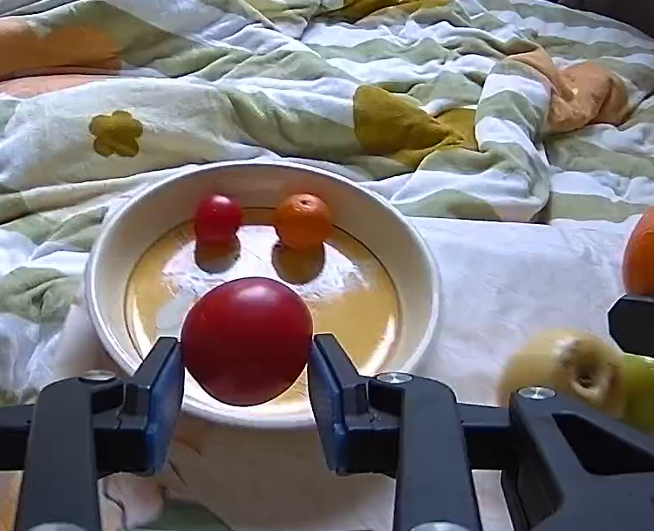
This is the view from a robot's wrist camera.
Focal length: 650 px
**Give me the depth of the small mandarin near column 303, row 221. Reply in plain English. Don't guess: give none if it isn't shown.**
Maybe 15.2 inches.

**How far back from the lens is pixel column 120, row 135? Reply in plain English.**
Depth: 27.9 inches.

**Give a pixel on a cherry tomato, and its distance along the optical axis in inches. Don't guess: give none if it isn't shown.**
column 218, row 217, 15.1 inches

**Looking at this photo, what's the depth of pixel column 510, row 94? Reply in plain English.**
Depth: 33.0 inches.

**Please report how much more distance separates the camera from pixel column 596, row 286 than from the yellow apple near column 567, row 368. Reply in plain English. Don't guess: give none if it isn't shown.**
Depth difference is 4.8 inches.

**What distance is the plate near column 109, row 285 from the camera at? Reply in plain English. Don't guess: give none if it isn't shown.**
Estimated at 13.4 inches.

